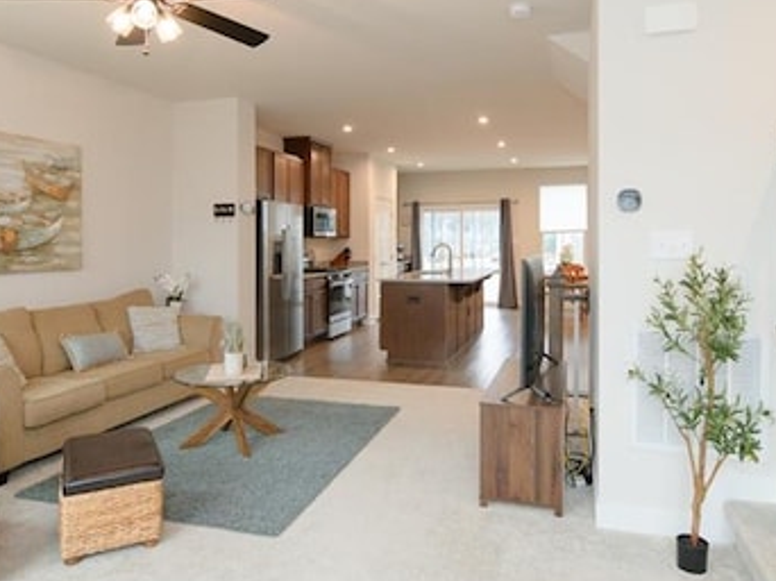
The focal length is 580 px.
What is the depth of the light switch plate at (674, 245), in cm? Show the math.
Edge pixels: (650, 246), (697, 246)
True size ≈ 21.7 cm
Size in pixels = 697 − 650 = 47 px
Depth = focal length × true size / size in pixels = 580 × 21.7 / 47 = 267.8 cm
